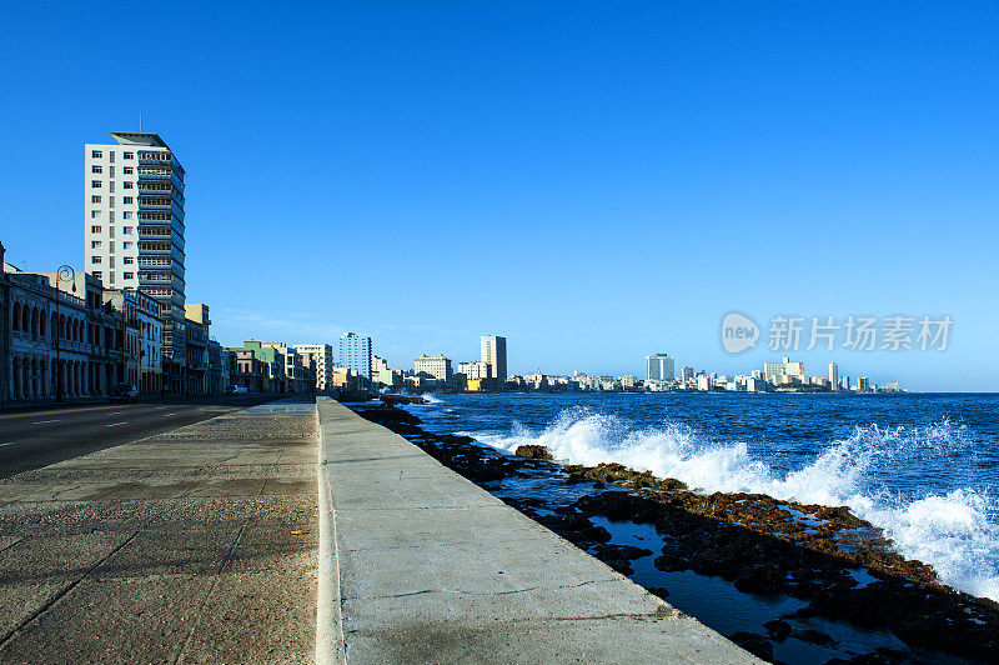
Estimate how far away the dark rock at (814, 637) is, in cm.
620.3
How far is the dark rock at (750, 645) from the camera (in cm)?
588.3
